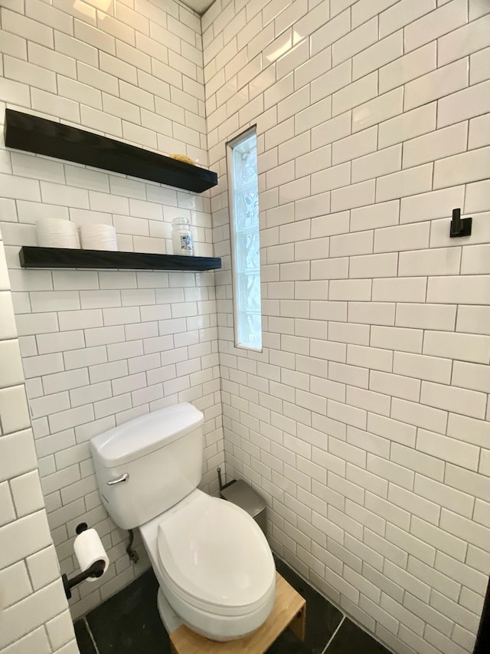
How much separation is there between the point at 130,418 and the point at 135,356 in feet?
0.99

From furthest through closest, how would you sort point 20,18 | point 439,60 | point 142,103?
point 142,103
point 20,18
point 439,60

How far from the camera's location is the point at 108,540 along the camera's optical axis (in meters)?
1.33

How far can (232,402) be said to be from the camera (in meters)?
1.68

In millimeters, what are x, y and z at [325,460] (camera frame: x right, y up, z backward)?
(354, -590, -1223)

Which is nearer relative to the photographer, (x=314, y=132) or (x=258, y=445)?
(x=314, y=132)

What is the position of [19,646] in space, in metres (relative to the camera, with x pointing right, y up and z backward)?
(-0.44, -0.62, -0.53)

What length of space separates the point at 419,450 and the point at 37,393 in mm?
1428

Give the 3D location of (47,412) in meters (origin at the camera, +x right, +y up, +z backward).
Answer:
(-0.80, -0.35, -1.12)

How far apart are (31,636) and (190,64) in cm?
219

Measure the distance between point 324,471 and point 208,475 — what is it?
2.72 ft

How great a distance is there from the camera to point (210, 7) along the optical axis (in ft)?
4.65

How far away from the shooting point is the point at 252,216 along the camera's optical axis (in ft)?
4.72

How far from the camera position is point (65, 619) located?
576mm

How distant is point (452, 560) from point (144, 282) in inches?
62.8

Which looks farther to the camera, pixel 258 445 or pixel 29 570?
pixel 258 445

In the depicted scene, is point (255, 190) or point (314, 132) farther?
point (255, 190)

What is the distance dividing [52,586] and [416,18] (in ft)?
5.52

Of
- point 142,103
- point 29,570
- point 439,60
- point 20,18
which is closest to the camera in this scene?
point 29,570

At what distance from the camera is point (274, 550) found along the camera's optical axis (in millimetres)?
1539

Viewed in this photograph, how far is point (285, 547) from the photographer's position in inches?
58.0

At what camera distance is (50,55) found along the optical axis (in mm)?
1048

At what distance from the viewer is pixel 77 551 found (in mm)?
695
